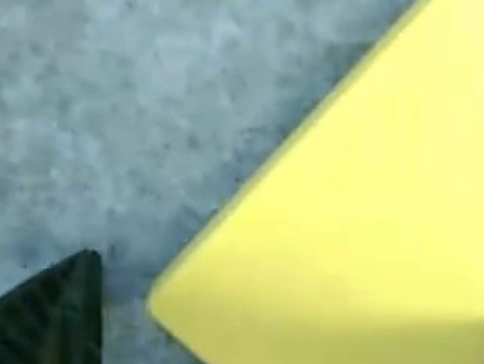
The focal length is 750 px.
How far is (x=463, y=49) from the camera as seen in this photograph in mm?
100

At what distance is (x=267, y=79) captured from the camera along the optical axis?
0.111m

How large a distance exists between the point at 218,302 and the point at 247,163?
2.1 centimetres

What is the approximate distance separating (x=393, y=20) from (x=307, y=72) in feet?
0.045

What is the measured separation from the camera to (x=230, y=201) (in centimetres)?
11.3

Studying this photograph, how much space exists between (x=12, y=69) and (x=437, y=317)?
72mm

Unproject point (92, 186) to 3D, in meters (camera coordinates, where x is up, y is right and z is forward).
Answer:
(-0.001, -0.023, 0.117)

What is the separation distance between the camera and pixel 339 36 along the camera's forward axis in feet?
0.358

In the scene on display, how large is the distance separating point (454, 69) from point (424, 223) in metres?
0.021

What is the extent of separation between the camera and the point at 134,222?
0.118m

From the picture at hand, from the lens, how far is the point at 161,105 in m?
0.113

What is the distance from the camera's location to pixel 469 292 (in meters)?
0.108

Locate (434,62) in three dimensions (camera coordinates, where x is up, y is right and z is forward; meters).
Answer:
(0.015, 0.025, 0.100)

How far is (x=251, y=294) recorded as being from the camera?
0.364 feet

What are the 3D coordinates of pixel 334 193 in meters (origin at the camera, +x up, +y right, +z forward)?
(-0.002, 0.012, 0.106)

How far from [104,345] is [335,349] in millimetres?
38

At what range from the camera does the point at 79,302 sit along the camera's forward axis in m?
0.107

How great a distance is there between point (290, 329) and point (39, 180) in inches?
1.76
